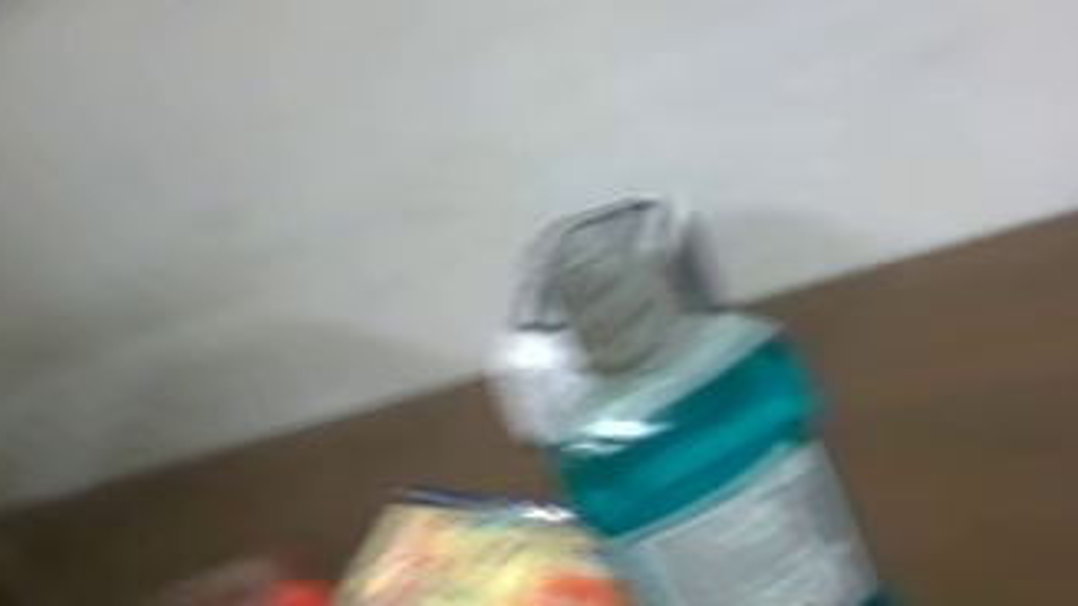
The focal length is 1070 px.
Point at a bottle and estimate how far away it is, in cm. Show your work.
Position in the image: (690, 456)
Edges: (596, 532), (811, 424)
Span in the image = sqrt((811 - 596)^2 + (532 - 424)^2) = 241 px
Physical span: about 6.7 cm
Depth = focal length * physical span / span in the image = 1070 * 6.7 / 241 = 29.7 cm
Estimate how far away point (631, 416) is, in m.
0.287
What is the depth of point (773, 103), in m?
0.566
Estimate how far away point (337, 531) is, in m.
0.640
